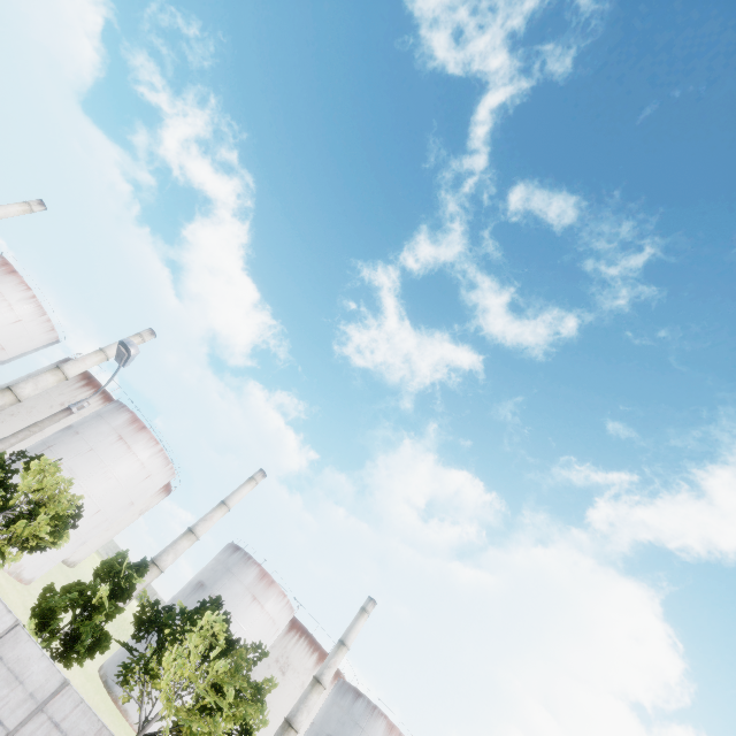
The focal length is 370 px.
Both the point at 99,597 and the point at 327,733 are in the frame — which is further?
the point at 327,733

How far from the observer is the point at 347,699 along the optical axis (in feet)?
159

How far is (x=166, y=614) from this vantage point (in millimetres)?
19734

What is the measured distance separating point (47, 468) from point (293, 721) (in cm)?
4237

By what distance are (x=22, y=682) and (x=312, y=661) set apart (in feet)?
259

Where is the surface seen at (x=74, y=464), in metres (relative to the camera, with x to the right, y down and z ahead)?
(-32.61, 10.66, 40.84)

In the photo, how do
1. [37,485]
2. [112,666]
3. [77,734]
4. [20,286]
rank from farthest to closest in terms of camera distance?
[20,286]
[112,666]
[37,485]
[77,734]

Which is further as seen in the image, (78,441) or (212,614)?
(78,441)

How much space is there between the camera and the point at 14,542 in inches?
671

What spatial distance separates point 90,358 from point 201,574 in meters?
30.4

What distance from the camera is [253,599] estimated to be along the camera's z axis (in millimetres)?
44156

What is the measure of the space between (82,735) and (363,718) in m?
45.2

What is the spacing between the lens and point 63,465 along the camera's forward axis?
4041 cm

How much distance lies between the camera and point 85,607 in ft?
62.5

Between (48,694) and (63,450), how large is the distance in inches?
1376

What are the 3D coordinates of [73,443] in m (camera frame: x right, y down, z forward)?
(-33.72, 8.61, 42.06)

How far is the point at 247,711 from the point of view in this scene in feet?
62.6

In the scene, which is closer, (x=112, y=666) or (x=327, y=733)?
(x=112, y=666)

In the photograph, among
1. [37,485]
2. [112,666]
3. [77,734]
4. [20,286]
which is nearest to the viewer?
[77,734]

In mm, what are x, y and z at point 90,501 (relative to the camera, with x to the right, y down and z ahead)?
(-30989, 14949, 41062)

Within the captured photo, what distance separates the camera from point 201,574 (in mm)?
46562

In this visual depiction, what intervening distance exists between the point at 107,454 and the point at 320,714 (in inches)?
1721

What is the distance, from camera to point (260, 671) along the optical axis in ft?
236
